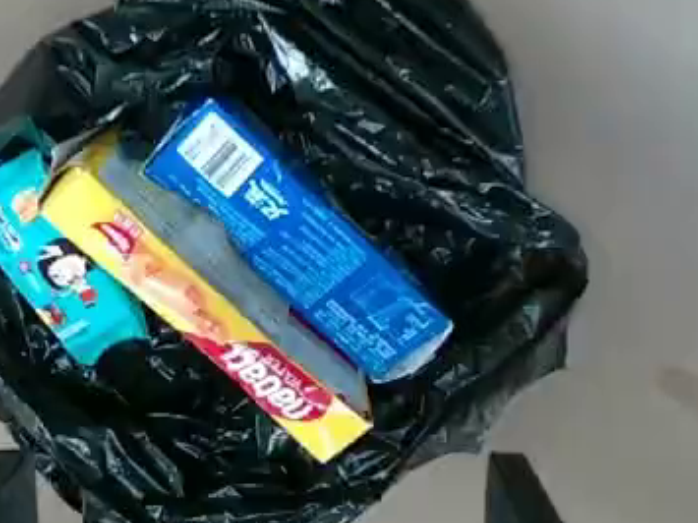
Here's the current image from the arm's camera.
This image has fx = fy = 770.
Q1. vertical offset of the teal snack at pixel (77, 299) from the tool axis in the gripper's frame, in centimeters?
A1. down 3.3 cm

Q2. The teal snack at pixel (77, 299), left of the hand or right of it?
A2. left

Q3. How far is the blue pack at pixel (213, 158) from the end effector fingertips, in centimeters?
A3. about 22.7 cm

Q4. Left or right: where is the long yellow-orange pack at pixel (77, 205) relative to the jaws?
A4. left

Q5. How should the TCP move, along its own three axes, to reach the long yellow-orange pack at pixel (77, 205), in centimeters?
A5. left 9.8 cm, up 3.2 cm, forward 19.2 cm

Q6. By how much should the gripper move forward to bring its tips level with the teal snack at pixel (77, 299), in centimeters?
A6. about 28.0 cm

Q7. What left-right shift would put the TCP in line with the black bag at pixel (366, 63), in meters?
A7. right 0.034 m

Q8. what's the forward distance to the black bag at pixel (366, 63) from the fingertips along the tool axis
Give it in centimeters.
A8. about 22.9 cm

